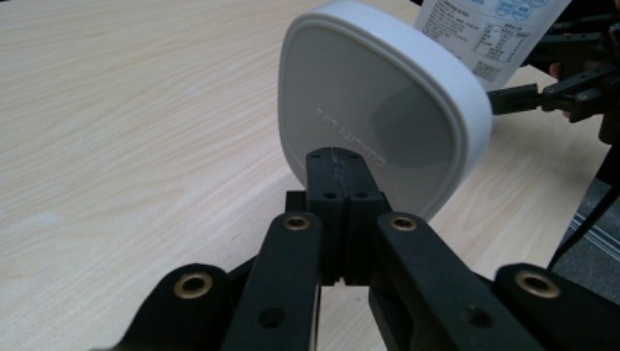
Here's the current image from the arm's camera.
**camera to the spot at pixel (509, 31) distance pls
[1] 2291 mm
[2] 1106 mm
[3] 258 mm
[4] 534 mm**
3

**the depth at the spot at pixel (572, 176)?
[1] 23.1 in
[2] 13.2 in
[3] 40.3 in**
2

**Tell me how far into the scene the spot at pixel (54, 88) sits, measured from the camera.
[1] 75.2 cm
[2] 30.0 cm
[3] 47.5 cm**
2

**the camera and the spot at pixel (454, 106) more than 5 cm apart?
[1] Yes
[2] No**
1

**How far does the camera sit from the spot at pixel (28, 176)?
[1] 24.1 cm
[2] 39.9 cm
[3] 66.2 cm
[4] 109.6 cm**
1

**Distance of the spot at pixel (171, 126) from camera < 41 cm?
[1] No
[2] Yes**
2

